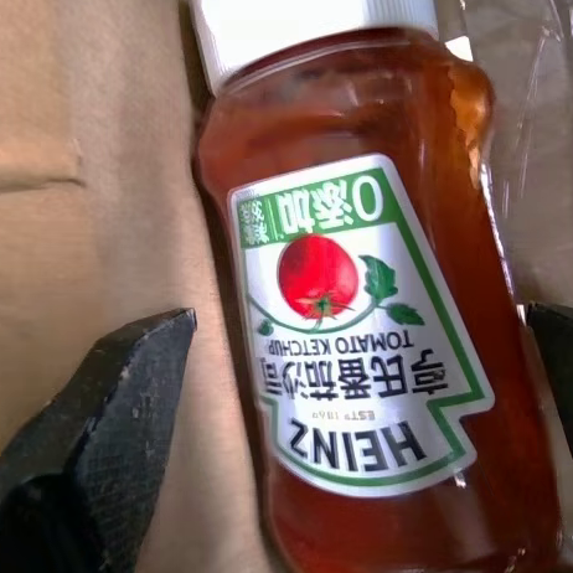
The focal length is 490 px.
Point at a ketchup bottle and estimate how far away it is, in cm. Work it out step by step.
Pixel: (356, 329)
Opposite edges: (238, 299), (499, 256)
Size in the image = sqrt((499 - 238)^2 + (299 - 256)^2) = 265 px
True size: about 5.3 cm
Depth = focal length * true size / size in the image = 490 * 5.3 / 265 = 9.8 cm
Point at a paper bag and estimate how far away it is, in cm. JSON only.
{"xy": [35, 129], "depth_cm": 8.4}
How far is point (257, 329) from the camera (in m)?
0.101
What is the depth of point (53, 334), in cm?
8.5
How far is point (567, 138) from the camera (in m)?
0.118
